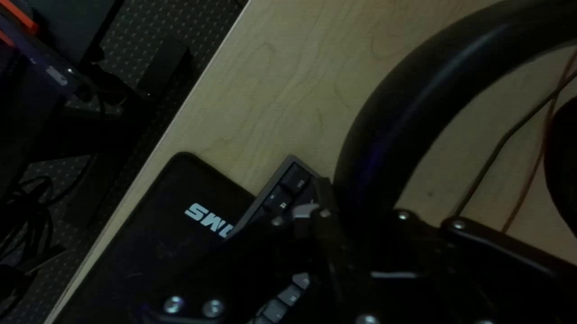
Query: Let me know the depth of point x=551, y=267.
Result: Roughly 3.8 in
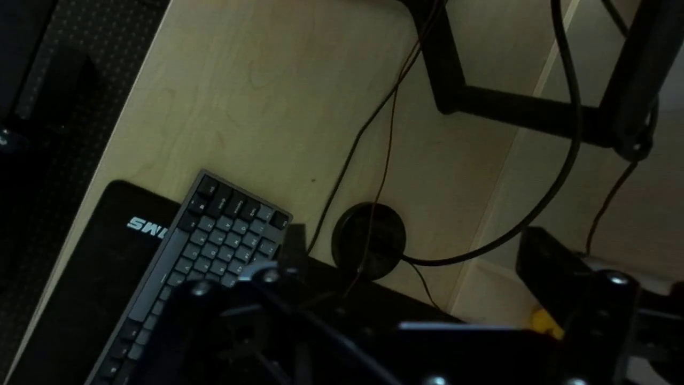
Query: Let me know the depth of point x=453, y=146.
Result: Roughly 25.9 in
